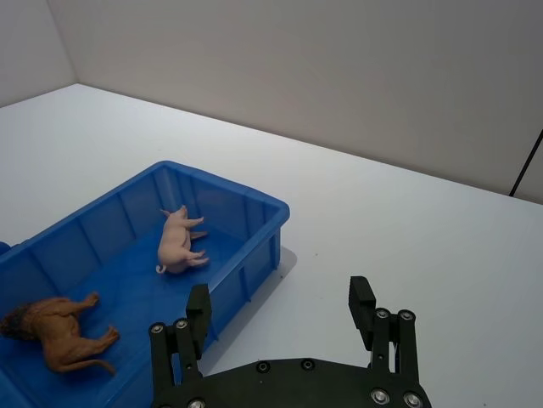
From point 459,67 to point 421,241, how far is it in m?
0.213

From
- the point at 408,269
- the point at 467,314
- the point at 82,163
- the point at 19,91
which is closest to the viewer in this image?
the point at 467,314

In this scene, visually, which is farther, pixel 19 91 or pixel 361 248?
pixel 19 91

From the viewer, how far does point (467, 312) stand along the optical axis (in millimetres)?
302

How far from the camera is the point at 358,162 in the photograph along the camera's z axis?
510mm

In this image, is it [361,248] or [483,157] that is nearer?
[361,248]

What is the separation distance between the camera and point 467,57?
384mm

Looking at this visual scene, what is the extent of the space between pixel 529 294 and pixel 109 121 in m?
0.715

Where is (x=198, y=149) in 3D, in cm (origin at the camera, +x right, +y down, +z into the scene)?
(-11.9, -9.3, 56.5)

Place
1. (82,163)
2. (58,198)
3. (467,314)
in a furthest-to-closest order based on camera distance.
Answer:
(82,163) → (58,198) → (467,314)

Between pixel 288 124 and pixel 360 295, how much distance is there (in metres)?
0.457

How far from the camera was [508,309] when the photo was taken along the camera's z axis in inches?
11.89

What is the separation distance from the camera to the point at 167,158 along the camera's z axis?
1.784ft

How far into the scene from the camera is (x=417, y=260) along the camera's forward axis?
0.353m

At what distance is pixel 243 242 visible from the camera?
1.240 feet

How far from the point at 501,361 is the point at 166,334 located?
10.66 inches

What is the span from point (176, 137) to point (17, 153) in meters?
0.278

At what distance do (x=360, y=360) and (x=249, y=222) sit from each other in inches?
6.59

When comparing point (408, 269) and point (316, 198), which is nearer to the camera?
point (408, 269)

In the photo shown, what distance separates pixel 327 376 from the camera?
0.354 feet

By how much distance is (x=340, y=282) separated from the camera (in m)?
0.335

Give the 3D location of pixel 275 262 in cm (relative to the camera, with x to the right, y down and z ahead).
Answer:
(0.6, 5.9, 34.0)

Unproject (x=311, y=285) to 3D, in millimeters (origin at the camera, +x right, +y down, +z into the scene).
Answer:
(42, 80, 333)
